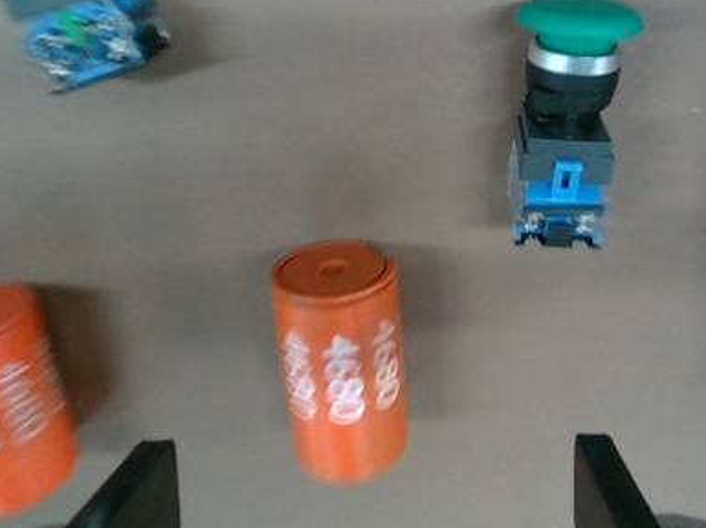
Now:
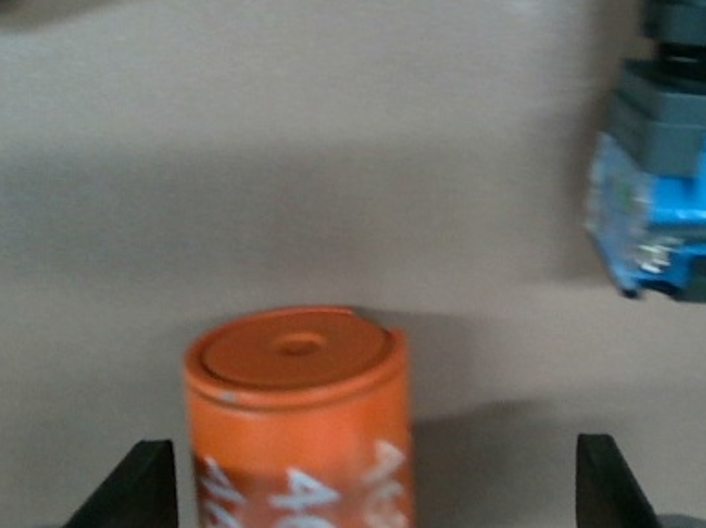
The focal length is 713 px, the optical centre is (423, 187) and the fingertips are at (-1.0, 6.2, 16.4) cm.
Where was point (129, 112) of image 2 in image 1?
[226, 129]
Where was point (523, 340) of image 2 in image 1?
[466, 260]
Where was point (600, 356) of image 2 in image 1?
[512, 270]
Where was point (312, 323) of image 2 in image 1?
[343, 253]
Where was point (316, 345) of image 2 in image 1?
[345, 268]
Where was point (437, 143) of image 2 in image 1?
[411, 145]
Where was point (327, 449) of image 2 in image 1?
[353, 326]
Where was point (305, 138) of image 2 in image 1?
[332, 142]
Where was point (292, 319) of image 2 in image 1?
[331, 250]
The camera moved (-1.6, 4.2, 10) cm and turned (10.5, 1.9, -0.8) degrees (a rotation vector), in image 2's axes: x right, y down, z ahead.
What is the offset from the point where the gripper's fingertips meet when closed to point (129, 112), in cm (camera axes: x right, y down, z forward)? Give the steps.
Match in image 1: (226, 129)
Lens distortion: small
Corrected for the turn = (226, 129) rotated by (-10.5, -1.9, 0.8) degrees = (200, 257)
Parallax in y = 257 - 112 = 145 px
Pixels from centre = 257 - 187 = 70 px
Depth = (focal length * move down - pixels from centre * move ahead) / parallax = (713 * 4.2 - 70 * 10) / 145 = (2994.6 - 700) / 145 = 2294.6 / 145 = 15.8 cm
Right of the camera = (x - centre x) * depth / focal length = (129 - 423) * 15.8 / 713 = -6.5 cm
Down from the camera = (y - centre y) * depth / focal length = (112 - 187) * 15.8 / 713 = -1.7 cm
Offset = (right, down, depth) - fingertips = (-6.5, -1.7, 15.8) - (-1.0, 6.2, 16.4) = (-5.5, -7.9, -0.6) cm
Would closing now pinch that exact spot? no
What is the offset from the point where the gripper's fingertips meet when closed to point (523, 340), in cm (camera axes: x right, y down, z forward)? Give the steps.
Match in image 1: (466, 260)
Lens distortion: small
Corrected for the turn = (466, 260) rotated by (-10.5, -1.9, 0.8) degrees = (441, 396)
Parallax in x = 441 - 523 = -82 px
Pixels from centre = 441 - 423 = 18 px
Depth = (focal length * move right - pixels from centre * move ahead) / parallax = (713 * (-1.6) - 18 * 10) / (-82) = (-1140.8 - 180) / (-82) = -1320.8 / (-82) = 16.1 cm
Right of the camera = (x - centre x) * depth / focal length = (523 - 423) * 16.1 / 713 = 2.3 cm
Down from the camera = (y - centre y) * depth / focal length = (340 - 187) * 16.1 / 713 = 3.5 cm
Offset = (right, down, depth) - fingertips = (2.3, 3.5, 16.1) - (-1.0, 6.2, 16.4) = (3.3, -2.7, -0.3) cm
Would closing now pinch that exact spot? no
